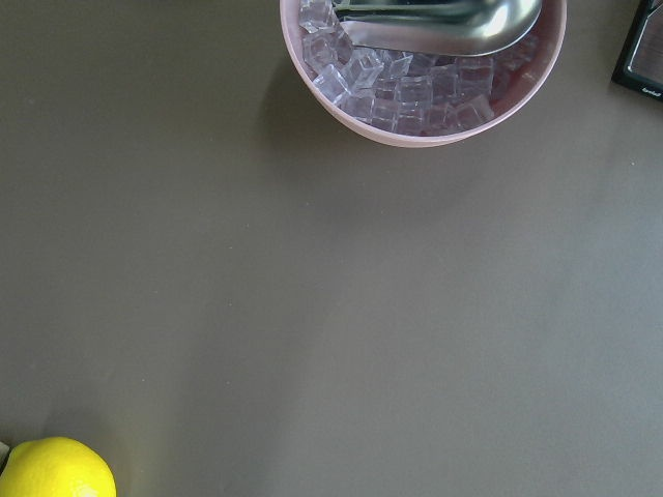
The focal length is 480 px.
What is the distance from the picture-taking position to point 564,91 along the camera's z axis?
0.421 m

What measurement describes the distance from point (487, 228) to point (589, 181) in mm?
98

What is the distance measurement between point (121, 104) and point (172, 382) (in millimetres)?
246

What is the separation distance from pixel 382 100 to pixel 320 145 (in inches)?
2.95

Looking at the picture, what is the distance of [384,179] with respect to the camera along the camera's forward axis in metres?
0.414

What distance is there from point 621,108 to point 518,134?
94 millimetres

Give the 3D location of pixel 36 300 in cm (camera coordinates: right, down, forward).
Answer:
(-25.1, 4.6, 40.5)

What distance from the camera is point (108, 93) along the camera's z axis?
0.424 meters

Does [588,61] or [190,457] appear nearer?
[190,457]

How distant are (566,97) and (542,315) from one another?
0.629 ft

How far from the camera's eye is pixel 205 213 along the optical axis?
41.2 centimetres

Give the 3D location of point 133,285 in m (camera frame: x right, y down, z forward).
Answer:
(-0.169, 0.032, 0.405)

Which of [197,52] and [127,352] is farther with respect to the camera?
[197,52]

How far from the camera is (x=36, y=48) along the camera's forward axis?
43.0 cm

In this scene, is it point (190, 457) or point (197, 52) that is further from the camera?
point (197, 52)

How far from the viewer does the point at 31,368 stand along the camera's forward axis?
1.307 feet

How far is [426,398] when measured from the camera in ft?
1.289

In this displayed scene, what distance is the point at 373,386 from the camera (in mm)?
394

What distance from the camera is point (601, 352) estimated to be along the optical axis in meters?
0.396

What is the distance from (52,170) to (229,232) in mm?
166

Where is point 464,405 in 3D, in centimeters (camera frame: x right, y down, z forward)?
(10.8, 13.0, 39.2)
